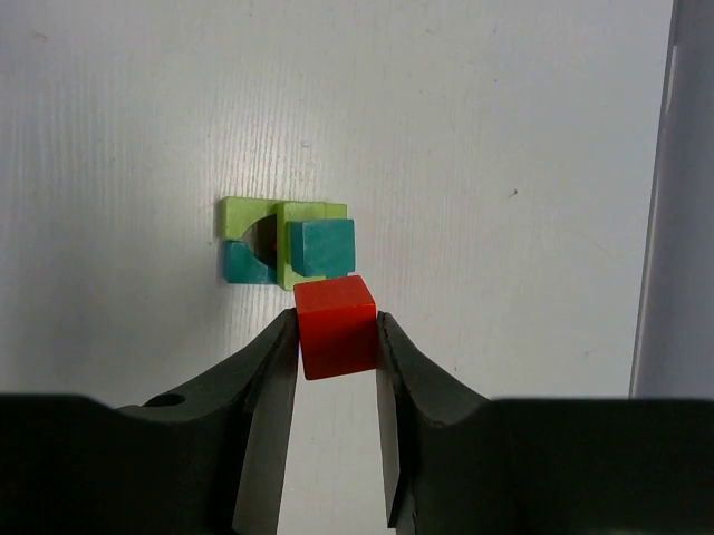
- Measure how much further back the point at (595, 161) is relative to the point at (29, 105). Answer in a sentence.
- Depth difference is 0.158 meters.
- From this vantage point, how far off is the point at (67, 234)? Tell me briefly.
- 0.244 meters, roughly.
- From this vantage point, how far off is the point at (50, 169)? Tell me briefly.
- About 0.238 meters from the camera.
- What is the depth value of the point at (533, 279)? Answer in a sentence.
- The point at (533, 279) sits about 0.377 meters away.
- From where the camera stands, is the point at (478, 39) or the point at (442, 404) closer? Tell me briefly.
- the point at (442, 404)
